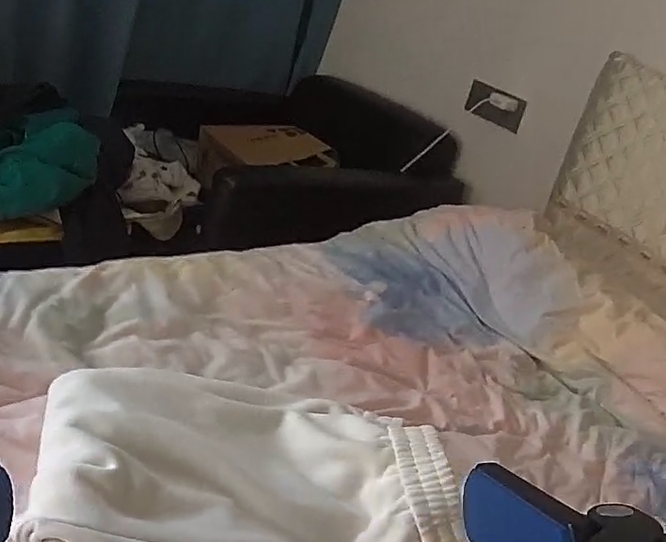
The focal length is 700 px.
Input: the depth at the surface at (x=327, y=329)? Answer in a sentence.
Output: The estimated depth of the surface at (x=327, y=329) from the camera is 0.864 meters.
Input: hey which is further back, the surface at (x=663, y=377) or the surface at (x=163, y=288)
Answer in a sentence.
Output: Of the two, the surface at (x=663, y=377) and the surface at (x=163, y=288), the farther is the surface at (x=663, y=377).
Input: How far from the camera would you say the surface at (x=369, y=454) is? Answer in a sentence.
Output: The camera sees the surface at (x=369, y=454) at a depth of 0.586 meters.
Input: Estimate the distance from the camera to the surface at (x=199, y=535). Answer in a sentence.
Output: Relative to the camera, the surface at (x=199, y=535) sits at a depth of 0.479 meters.
Input: Depth of the surface at (x=551, y=154) from the viewer? Answer in a sentence.
Output: Along the camera's viewing axis, the surface at (x=551, y=154) is 1.586 meters out.
